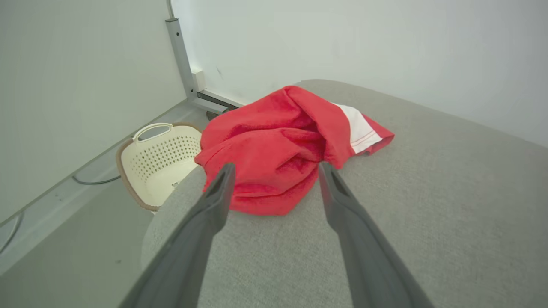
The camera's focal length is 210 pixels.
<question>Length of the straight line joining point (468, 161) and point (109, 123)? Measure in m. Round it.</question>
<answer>0.93 m</answer>
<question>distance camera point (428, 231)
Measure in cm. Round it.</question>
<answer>22 cm</answer>
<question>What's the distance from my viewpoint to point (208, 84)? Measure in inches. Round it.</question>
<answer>36 in</answer>
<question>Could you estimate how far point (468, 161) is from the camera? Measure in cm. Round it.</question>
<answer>29 cm</answer>
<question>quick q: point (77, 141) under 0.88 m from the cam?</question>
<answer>yes</answer>
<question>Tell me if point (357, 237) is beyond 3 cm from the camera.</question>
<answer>yes</answer>
